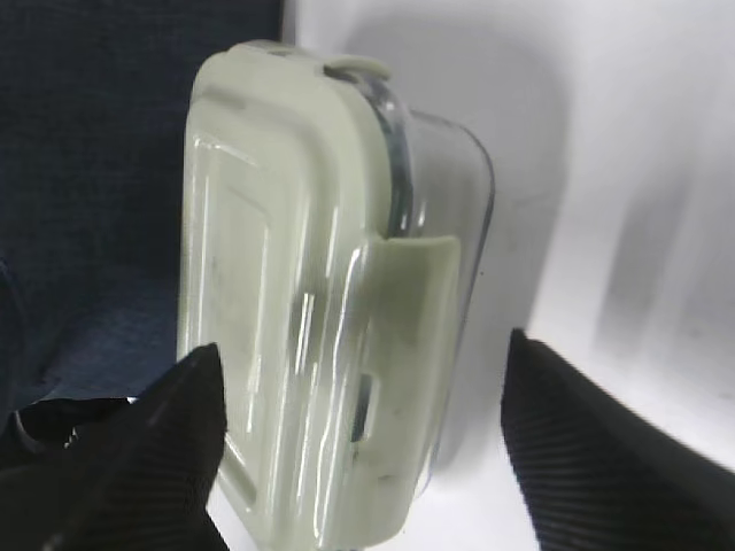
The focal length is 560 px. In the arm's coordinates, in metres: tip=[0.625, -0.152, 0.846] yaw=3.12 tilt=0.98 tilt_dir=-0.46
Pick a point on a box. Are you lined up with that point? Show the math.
Box: pixel (311, 311)
Where the gripper would land if it went straight down: (395, 366)
Gap right in the picture ≈ -0.015 m
Gap up in the picture ≈ 0.012 m
Picture right, in the arm's axes = (cos(yaw), sin(yaw)) = (cos(3.12), sin(3.12)) = (-1.000, 0.022)
Picture up, in the arm's axes = (-sin(yaw), cos(yaw)) = (-0.022, -1.000)
Move = gap right × picture right + gap up × picture up = -0.015 × (-1.000, 0.022) + 0.012 × (-0.022, -1.000) = (0.015, -0.012) m
Target = tip + move = (0.625, -0.152) + (0.015, -0.012) = (0.640, -0.164) m
Distance to move = √(0.015² + (-0.012)²) = 0.019 m
Lined up (within 0.02 m)? 0.019 < 0.02, so yes
